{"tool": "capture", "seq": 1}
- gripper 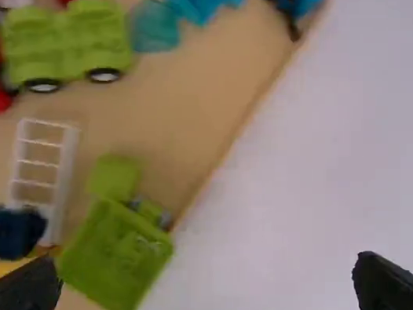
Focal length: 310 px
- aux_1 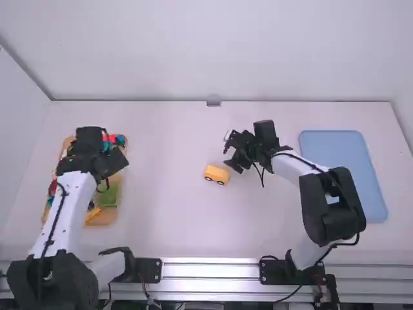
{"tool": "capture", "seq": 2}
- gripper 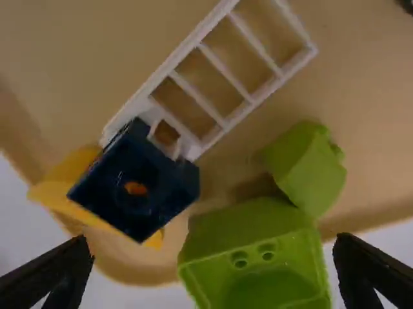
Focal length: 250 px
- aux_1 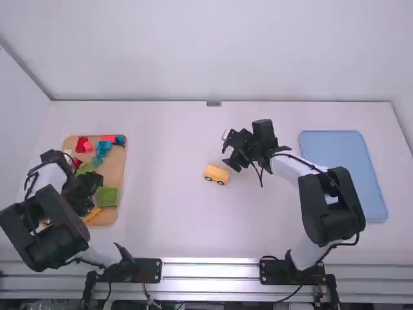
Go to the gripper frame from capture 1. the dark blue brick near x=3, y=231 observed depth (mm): 203
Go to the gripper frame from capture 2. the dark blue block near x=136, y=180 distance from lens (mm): 90
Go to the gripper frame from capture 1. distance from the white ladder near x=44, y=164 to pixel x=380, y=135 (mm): 289
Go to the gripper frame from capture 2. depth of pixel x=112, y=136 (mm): 120
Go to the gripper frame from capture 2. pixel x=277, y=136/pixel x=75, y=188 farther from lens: pixel x=277, y=136
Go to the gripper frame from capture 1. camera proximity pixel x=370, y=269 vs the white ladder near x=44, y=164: pixel x=370, y=269
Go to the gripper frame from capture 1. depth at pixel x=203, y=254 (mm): 259
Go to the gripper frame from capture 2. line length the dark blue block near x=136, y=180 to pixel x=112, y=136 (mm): 41
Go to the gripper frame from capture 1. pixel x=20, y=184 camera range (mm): 247
